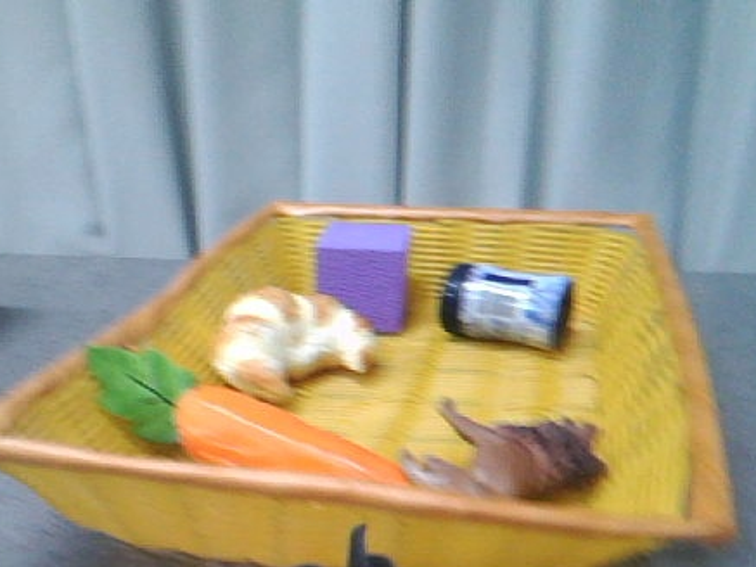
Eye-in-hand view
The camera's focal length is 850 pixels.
Prompt: Between the croissant @ (281, 336) and the purple block @ (360, 254), what's the distance?
Response: About 9.2 cm

Prompt: the croissant @ (281, 336), width
Response: About 9.5 cm

Prompt: Can you tell how far the purple block @ (360, 254) is from the camera?
Response: About 55.6 cm

Prompt: Tell me the distance between the camera and the croissant @ (281, 336).
Response: About 50.4 cm

